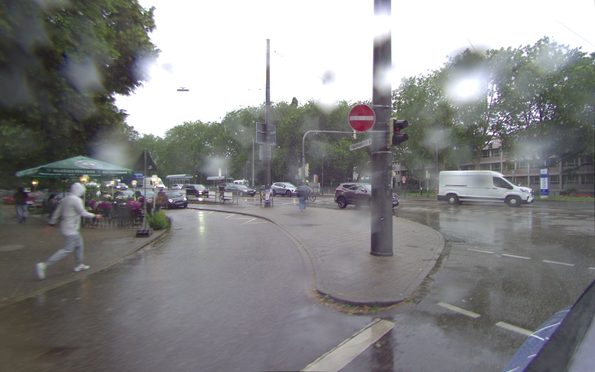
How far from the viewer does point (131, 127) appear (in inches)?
2675

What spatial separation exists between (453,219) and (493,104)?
1034 inches

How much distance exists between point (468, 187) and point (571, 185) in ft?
163

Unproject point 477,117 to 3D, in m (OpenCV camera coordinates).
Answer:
(22.64, -7.65, 37.91)

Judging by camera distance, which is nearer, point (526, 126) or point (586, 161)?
point (526, 126)

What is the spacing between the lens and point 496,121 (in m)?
40.6

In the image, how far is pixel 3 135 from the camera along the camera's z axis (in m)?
28.7

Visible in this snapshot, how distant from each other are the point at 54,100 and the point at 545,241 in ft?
47.1

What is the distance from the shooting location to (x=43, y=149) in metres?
30.9

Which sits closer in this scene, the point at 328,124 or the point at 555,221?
the point at 328,124

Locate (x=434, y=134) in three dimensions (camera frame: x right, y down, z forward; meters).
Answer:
(23.01, -7.53, 50.31)

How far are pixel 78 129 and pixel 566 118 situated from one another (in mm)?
57967

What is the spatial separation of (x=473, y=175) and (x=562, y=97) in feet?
82.8

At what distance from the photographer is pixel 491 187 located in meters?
21.2

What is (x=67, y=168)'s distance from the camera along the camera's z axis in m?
14.7

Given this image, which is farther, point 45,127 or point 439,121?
point 439,121

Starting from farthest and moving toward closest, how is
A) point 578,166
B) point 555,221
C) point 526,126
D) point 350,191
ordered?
1. point 578,166
2. point 526,126
3. point 350,191
4. point 555,221

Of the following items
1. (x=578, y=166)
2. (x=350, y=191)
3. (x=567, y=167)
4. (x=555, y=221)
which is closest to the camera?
(x=555, y=221)

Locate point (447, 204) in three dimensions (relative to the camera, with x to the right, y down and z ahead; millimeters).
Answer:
(11413, 1546, 22871)

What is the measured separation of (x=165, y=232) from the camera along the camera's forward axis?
12.4 m

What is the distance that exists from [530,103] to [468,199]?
26.9 metres

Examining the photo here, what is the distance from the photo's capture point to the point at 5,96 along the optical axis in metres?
8.77

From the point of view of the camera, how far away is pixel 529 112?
1778 inches
